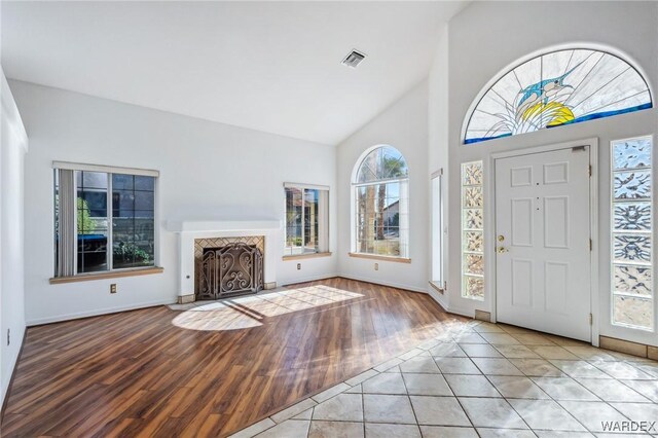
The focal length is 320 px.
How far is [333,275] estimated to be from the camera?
6.77 metres

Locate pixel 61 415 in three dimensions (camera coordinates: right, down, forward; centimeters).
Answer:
(-176, 130, 208)

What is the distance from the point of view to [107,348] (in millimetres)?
3150

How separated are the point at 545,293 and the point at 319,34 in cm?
393

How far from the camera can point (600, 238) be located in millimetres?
3070

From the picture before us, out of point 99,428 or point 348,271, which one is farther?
point 348,271

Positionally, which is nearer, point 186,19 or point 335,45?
point 186,19

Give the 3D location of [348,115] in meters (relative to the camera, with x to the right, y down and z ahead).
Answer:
(0.35, -1.90, 5.81)

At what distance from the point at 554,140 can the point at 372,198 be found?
3355 millimetres

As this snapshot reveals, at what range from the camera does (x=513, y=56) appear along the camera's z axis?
11.8 feet

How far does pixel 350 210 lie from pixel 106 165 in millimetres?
4190

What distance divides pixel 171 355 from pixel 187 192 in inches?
104

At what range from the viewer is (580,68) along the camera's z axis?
10.6 feet

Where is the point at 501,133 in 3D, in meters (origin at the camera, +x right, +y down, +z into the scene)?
(2.07, -1.03, 3.81)

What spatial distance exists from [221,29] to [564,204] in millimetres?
4115

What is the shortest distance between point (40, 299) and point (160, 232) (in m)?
1.51

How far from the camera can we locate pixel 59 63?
138 inches

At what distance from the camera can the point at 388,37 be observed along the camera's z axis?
4105 mm

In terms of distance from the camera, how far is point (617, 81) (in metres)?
3.03

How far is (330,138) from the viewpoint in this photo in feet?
21.3

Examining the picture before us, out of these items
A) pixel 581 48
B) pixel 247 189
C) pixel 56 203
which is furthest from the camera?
pixel 247 189

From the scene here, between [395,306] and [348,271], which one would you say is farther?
[348,271]

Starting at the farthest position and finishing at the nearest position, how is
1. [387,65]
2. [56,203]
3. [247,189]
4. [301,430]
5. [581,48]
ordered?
[247,189] > [387,65] > [56,203] > [581,48] > [301,430]
